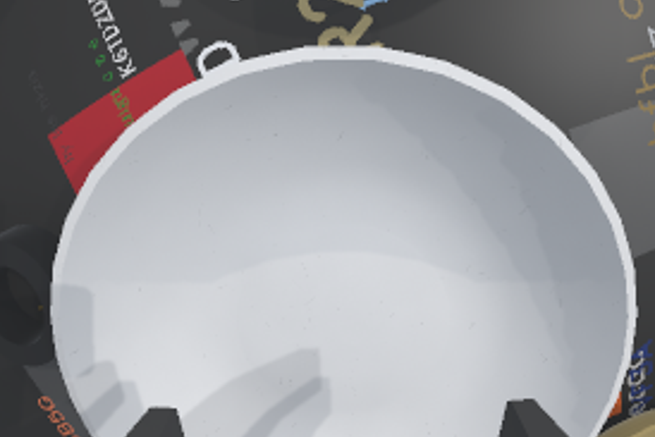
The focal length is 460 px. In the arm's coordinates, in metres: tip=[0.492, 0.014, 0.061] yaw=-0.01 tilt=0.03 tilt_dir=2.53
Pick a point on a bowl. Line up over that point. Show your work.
Bowl: pixel (343, 297)
Going straight down, the gripper lands at: (344, 303)
Offset right in the image ≈ 0.000 m
Offset up in the image ≈ 0.002 m
Image right, in the arm's axes = (cos(yaw), sin(yaw)) = (cos(-0.01), sin(-0.01)) = (1.000, -0.010)
Image up, in the arm's axes = (-sin(yaw), cos(yaw)) = (0.010, 1.000)
Move = offset right × image right + offset up × image up = 0.000 × (1.000, -0.010) + 0.002 × (0.010, 1.000) = (0.000, 0.002) m
Target = tip + move = (0.492, 0.014) + (0.000, 0.002) = (0.492, 0.016) m
Length of the move = √(0.000² + 0.002²) = 0.002 m
Lined up before the move (within 0.02 m)? 0.002 < 0.02, so yes
